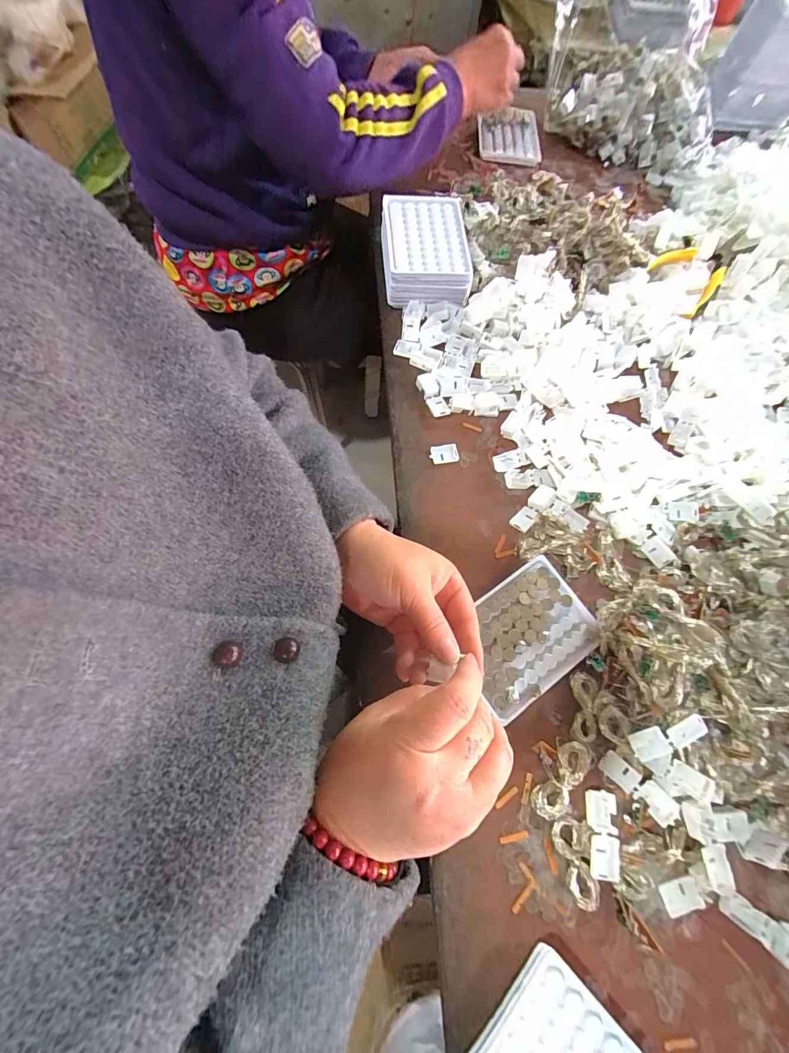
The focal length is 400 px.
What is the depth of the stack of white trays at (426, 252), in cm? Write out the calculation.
Edges: (426, 195), (426, 304)
Real size ≈ 12.9 cm
Size in pixels = 304 - 195 = 109 px
Depth = focal length * real size / size in pixels = 400 * 12.9 / 109 = 47.3 cm
